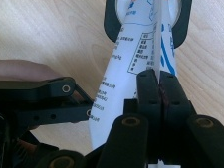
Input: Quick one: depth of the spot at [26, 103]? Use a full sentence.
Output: From the viewpoint of this photo, the spot at [26, 103] is 15 cm away.
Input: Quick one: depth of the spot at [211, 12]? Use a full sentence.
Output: From the viewpoint of this photo, the spot at [211, 12] is 25 cm away.
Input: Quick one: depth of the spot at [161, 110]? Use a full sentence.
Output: From the viewpoint of this photo, the spot at [161, 110] is 8 cm away.
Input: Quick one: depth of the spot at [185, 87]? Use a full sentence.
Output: From the viewpoint of this photo, the spot at [185, 87] is 27 cm away.
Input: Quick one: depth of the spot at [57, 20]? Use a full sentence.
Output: From the viewpoint of this photo, the spot at [57, 20] is 28 cm away.
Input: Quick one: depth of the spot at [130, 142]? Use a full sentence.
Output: From the viewpoint of this photo, the spot at [130, 142] is 6 cm away.
